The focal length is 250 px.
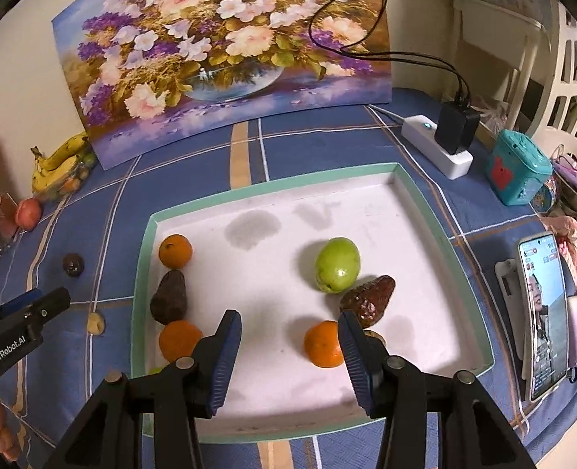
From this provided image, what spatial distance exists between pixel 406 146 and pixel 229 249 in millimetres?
283

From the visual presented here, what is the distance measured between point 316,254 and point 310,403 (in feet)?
0.43

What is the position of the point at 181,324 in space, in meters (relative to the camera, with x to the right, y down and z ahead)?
(-0.086, 0.071, 0.175)

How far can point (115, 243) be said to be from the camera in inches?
10.71

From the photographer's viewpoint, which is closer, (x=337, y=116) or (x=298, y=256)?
(x=298, y=256)

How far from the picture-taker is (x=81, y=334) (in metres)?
0.20

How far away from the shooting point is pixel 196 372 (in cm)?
6.9

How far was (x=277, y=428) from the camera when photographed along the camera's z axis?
5.70 inches

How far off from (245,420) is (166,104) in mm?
454

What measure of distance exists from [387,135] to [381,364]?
346mm

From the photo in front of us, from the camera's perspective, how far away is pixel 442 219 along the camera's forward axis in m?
0.23

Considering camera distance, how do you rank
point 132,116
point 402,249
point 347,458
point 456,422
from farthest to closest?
point 132,116, point 402,249, point 347,458, point 456,422

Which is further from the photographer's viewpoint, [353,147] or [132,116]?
[132,116]

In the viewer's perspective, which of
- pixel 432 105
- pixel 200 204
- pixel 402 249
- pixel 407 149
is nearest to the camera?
pixel 402 249

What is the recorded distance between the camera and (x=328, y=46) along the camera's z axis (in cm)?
31.7

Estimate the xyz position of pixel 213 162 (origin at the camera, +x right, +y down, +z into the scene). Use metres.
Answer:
(-0.105, -0.102, 0.326)

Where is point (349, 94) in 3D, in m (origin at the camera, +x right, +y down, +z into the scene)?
(0.107, -0.249, 0.378)

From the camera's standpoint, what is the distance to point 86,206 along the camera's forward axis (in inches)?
13.15

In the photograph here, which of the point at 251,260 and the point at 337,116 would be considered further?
the point at 337,116

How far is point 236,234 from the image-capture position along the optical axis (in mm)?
253

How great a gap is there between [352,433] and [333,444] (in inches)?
0.67

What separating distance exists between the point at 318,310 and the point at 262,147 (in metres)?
0.23

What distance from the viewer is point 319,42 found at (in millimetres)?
310
